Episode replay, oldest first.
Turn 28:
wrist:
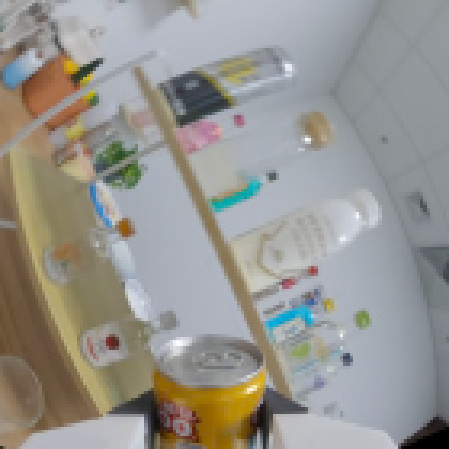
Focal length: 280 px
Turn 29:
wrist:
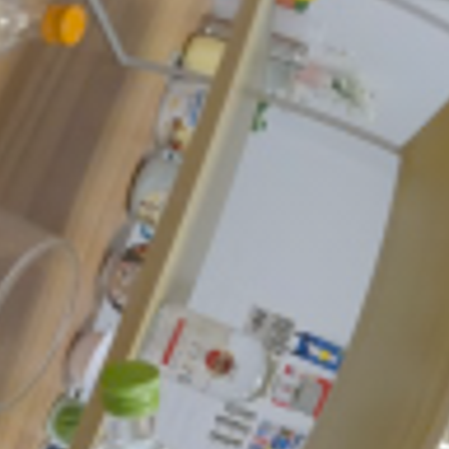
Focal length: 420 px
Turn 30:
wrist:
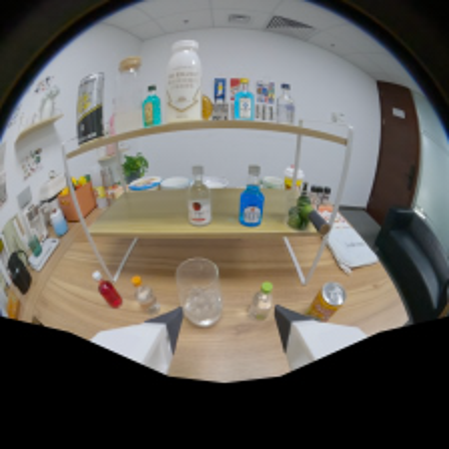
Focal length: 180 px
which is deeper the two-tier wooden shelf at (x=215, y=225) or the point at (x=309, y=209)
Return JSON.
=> {"value": "two-tier wooden shelf at (x=215, y=225)"}
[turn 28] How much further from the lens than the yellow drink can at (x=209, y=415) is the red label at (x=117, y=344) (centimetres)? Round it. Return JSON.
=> {"value_cm": 13}
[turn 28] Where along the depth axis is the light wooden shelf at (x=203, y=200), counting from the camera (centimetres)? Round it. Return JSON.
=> {"value_cm": 22}
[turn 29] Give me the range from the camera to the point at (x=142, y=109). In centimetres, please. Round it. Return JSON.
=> {"value_cm": 55}
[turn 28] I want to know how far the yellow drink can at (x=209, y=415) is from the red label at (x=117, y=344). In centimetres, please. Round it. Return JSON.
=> {"value_cm": 17}
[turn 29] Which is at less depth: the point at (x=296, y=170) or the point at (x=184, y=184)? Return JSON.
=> {"value": "point at (x=184, y=184)"}
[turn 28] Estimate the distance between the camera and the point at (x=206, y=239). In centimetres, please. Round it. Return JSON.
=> {"value_cm": 205}
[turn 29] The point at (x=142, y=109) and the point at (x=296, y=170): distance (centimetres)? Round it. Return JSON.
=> {"value_cm": 164}
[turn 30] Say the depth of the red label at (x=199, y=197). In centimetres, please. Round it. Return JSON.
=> {"value_cm": 26}
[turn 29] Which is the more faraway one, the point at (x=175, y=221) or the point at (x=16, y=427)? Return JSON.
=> {"value": "point at (x=16, y=427)"}
